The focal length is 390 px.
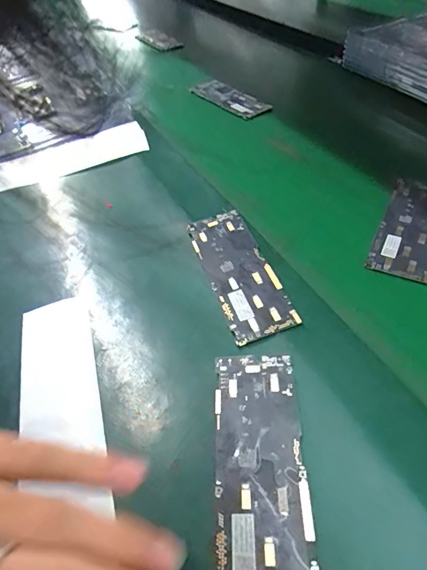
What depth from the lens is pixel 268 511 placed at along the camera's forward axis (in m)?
0.183

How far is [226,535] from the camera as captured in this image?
17.9cm

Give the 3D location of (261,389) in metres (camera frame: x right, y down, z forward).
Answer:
(0.028, 0.060, 0.224)

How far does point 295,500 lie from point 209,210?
0.752 feet

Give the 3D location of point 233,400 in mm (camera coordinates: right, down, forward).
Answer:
(11, 65, 221)

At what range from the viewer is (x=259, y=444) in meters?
0.204

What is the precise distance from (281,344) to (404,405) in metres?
0.073

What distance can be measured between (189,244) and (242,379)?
12.9 cm

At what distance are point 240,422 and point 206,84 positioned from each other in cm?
45.4

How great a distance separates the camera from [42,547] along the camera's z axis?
0.407 ft

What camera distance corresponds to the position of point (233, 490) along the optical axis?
0.191 m

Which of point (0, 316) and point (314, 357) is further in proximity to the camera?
point (0, 316)

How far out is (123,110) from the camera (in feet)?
1.612

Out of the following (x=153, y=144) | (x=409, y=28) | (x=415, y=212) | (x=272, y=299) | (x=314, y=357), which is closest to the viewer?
(x=314, y=357)

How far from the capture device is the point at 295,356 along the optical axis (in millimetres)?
234

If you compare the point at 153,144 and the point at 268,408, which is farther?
the point at 153,144

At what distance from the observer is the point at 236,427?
0.211m

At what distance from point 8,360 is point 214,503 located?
0.186 metres

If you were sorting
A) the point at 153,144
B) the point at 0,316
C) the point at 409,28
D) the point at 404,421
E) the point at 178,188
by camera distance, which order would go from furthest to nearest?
the point at 409,28, the point at 153,144, the point at 178,188, the point at 0,316, the point at 404,421

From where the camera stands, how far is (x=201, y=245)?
31.0 cm

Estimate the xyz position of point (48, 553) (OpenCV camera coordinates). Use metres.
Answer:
(-0.052, 0.085, 0.123)

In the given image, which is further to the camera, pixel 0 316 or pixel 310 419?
pixel 0 316

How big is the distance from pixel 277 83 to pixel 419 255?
1.697 feet
